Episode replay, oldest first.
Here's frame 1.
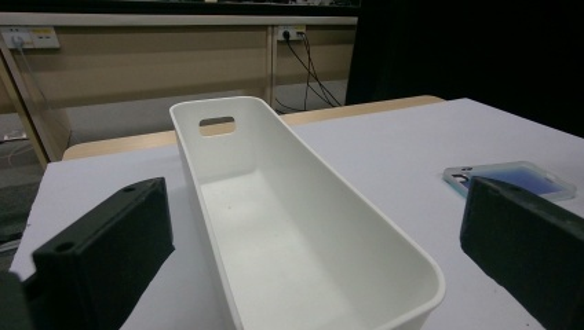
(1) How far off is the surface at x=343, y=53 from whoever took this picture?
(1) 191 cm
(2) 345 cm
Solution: (1) 191 cm
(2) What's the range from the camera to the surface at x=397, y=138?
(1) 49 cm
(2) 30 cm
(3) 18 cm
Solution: (1) 49 cm
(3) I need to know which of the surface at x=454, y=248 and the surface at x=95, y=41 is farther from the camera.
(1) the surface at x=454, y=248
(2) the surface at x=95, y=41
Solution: (2) the surface at x=95, y=41
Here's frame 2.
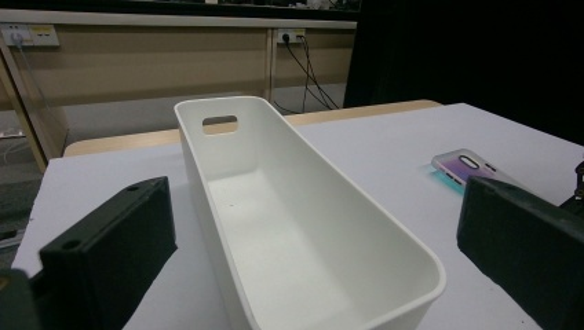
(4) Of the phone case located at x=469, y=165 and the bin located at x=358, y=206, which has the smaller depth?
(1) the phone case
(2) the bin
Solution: (2) the bin
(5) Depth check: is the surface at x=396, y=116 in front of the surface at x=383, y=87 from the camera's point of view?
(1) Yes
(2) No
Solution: (1) Yes
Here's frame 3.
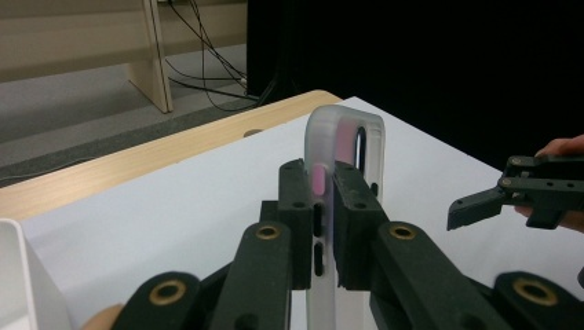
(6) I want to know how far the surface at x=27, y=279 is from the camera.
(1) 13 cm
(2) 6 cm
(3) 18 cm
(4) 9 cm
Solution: (3) 18 cm
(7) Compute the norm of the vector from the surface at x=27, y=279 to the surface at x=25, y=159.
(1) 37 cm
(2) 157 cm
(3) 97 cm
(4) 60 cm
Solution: (2) 157 cm
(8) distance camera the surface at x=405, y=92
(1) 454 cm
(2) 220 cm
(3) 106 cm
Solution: (3) 106 cm
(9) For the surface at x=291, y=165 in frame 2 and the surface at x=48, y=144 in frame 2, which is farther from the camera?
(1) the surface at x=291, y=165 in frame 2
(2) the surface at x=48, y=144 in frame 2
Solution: (2) the surface at x=48, y=144 in frame 2
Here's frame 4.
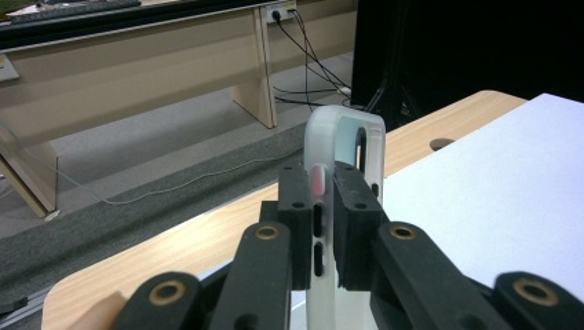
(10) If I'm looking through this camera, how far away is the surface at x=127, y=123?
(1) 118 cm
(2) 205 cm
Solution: (2) 205 cm
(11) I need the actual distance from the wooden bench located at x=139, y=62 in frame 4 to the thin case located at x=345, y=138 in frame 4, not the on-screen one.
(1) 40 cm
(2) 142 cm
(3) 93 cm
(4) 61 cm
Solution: (2) 142 cm
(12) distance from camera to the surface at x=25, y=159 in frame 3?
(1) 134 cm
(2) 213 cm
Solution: (1) 134 cm
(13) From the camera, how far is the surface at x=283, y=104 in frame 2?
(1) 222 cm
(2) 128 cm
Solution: (1) 222 cm
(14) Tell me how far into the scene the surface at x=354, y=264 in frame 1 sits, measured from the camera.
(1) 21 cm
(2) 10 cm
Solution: (1) 21 cm
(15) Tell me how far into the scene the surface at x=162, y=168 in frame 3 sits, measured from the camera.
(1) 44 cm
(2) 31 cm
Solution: (1) 44 cm
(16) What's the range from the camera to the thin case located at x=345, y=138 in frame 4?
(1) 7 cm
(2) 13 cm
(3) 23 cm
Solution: (2) 13 cm
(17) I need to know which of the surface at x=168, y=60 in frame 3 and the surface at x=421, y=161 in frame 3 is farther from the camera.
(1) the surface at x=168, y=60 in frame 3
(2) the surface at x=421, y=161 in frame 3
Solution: (1) the surface at x=168, y=60 in frame 3
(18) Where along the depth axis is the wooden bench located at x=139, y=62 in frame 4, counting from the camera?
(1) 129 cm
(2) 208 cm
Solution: (1) 129 cm
